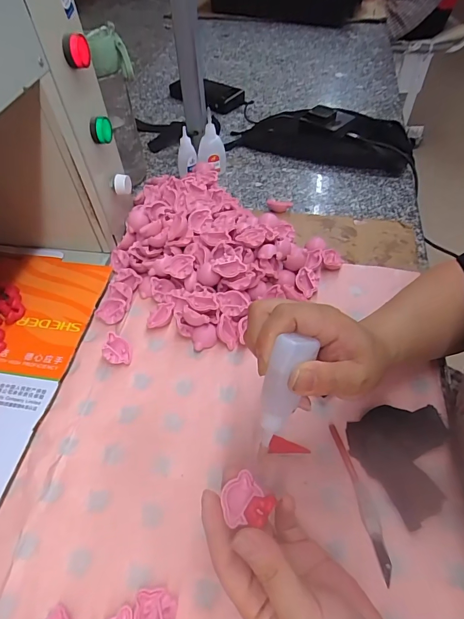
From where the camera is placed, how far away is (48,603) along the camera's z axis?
10.85 inches

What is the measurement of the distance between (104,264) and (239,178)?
267mm

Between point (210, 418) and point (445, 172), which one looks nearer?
point (210, 418)

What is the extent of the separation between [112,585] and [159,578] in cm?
3.5

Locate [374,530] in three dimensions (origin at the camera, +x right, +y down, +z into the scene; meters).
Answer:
(0.111, 0.173, 0.298)

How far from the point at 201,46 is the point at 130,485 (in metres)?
0.995

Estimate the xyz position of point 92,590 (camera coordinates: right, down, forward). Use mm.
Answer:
(-102, 206, 279)

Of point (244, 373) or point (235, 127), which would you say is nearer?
point (244, 373)

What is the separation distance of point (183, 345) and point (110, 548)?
19.2 centimetres

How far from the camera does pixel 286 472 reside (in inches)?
12.91

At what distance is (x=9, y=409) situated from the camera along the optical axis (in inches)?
14.10

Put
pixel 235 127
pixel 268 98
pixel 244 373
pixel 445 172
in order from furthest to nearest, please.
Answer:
pixel 445 172, pixel 268 98, pixel 235 127, pixel 244 373

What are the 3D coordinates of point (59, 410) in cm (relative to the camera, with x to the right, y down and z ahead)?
(-16.8, 9.8, 36.9)

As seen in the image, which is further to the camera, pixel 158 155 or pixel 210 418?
pixel 158 155

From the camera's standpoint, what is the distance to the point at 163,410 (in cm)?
37.5

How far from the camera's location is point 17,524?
1.008ft

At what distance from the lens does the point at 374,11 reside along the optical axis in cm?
100.5

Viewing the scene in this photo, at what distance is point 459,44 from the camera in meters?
1.419

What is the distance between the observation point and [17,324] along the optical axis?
1.384ft

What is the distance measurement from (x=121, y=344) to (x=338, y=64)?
825mm

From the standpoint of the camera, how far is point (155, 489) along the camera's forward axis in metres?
0.324

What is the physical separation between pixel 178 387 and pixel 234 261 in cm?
15.0

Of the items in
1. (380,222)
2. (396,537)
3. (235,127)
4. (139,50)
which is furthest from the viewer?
(139,50)
